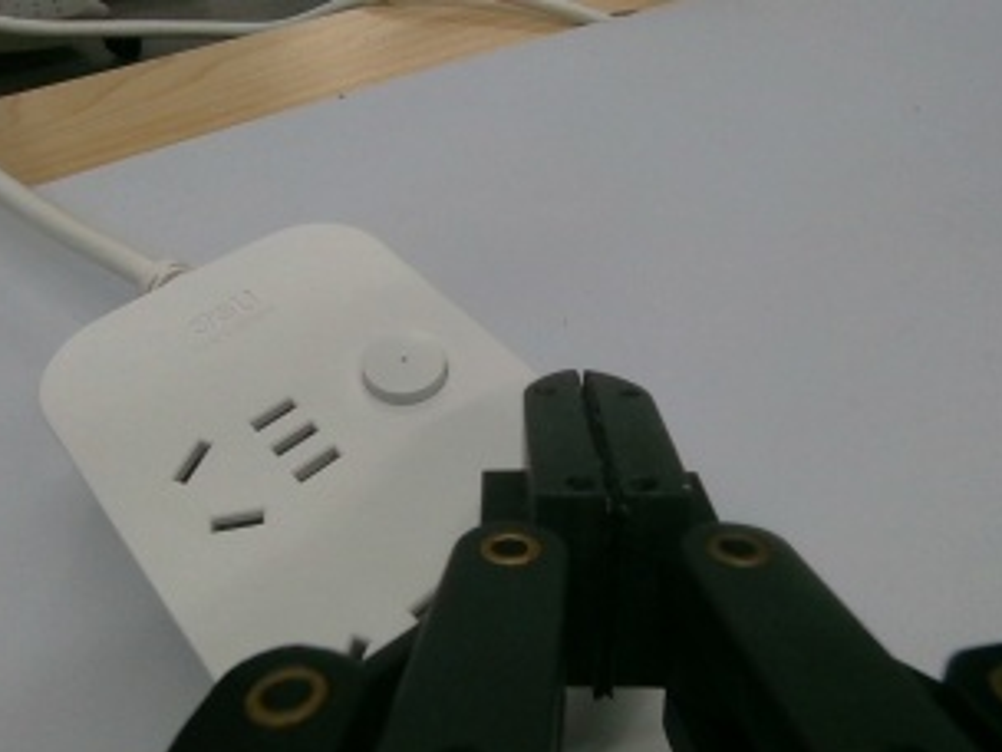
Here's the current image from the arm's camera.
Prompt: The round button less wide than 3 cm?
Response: Yes.

